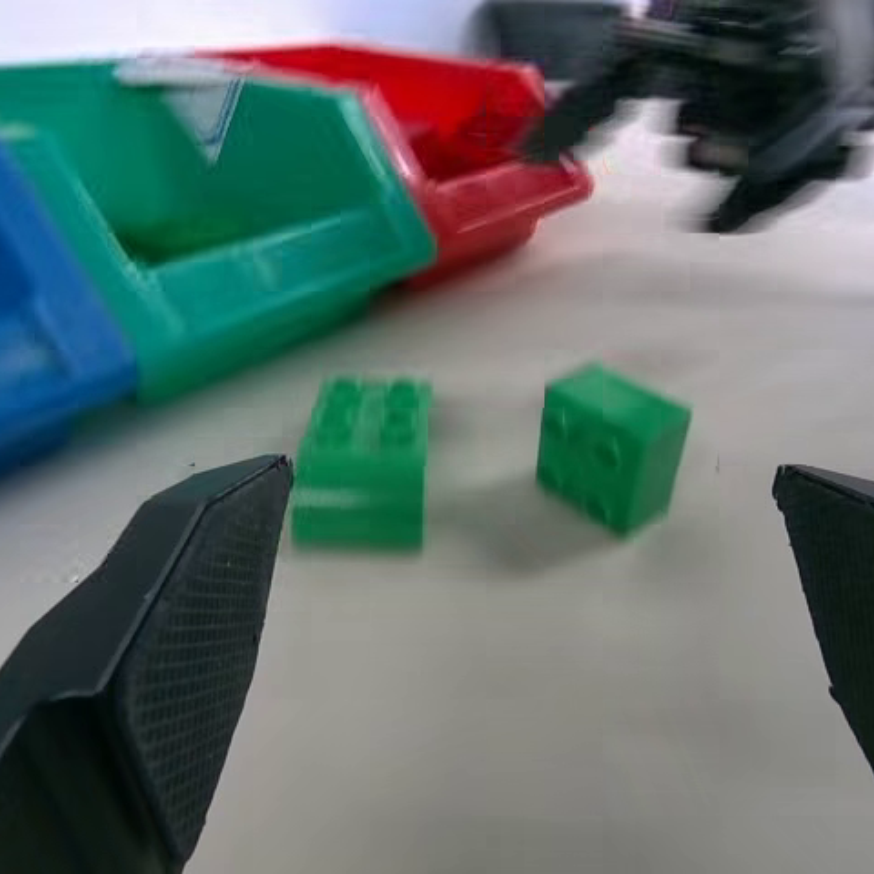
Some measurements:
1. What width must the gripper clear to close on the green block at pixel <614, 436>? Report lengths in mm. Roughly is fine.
Looks like 37mm.
